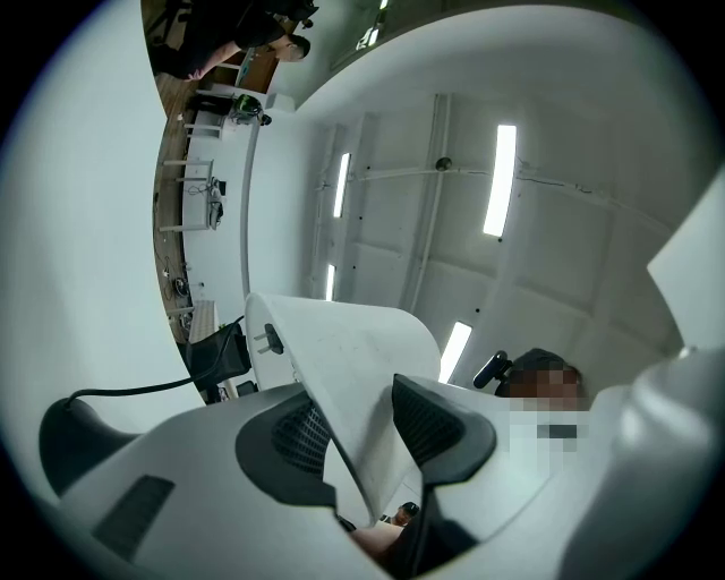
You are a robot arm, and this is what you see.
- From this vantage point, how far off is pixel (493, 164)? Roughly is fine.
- Looks like 1.68 meters.
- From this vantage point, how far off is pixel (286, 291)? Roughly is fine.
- Looks like 4.18 meters.
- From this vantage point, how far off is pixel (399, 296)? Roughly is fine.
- Looks like 2.91 meters.
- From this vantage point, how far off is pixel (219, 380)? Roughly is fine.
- Looks like 1.12 meters.
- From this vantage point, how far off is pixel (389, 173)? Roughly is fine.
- Looks like 2.62 meters.
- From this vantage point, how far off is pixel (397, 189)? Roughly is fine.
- Looks like 2.77 meters.
